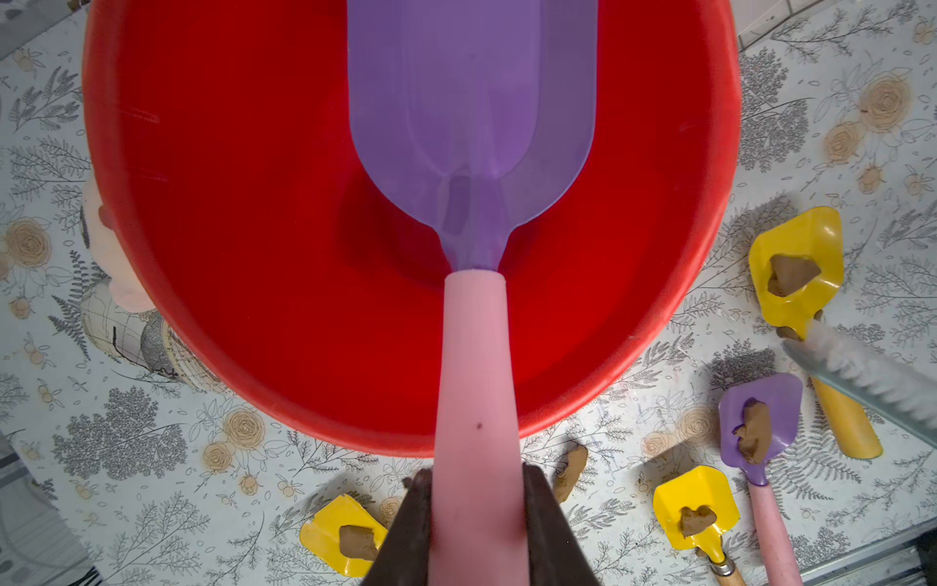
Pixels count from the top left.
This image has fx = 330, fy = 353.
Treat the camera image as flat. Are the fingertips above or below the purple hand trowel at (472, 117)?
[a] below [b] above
a
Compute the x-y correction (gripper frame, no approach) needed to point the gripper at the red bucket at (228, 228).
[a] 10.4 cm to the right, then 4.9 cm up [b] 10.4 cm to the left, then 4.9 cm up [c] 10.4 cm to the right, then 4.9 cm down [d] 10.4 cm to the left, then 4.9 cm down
b
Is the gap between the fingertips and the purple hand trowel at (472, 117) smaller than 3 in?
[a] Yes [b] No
b
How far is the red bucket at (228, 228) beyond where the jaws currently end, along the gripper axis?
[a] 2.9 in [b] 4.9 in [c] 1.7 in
a
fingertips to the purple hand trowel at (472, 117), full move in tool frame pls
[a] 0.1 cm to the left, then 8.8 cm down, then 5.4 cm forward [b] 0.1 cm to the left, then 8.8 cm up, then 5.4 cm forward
b
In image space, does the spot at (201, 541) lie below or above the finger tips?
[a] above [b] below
b
